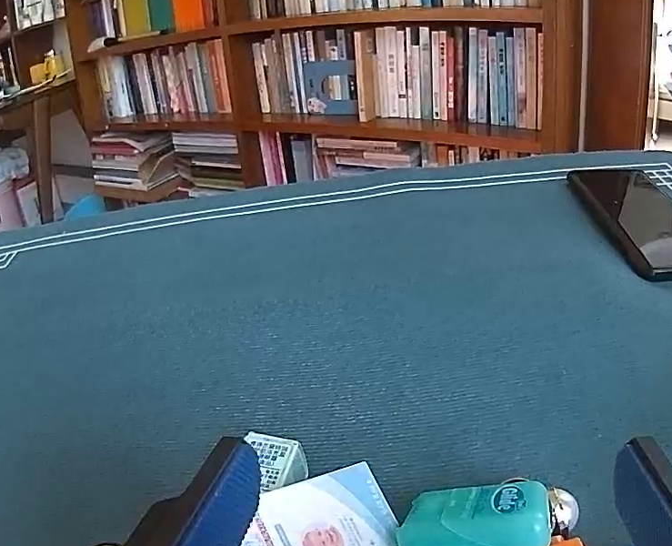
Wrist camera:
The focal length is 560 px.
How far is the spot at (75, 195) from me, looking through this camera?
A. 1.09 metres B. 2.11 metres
B. 2.11 metres
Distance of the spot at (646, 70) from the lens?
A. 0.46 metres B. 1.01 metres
B. 1.01 metres
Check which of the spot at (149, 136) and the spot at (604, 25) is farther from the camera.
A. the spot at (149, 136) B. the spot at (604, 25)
A. the spot at (149, 136)
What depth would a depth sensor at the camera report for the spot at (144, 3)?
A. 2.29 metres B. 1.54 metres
B. 1.54 metres
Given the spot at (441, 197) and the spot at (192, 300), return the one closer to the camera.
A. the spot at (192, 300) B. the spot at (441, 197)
A. the spot at (192, 300)
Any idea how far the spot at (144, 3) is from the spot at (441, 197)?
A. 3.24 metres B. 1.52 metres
B. 1.52 metres
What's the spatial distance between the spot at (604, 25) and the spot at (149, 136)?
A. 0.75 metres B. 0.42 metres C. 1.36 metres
C. 1.36 metres
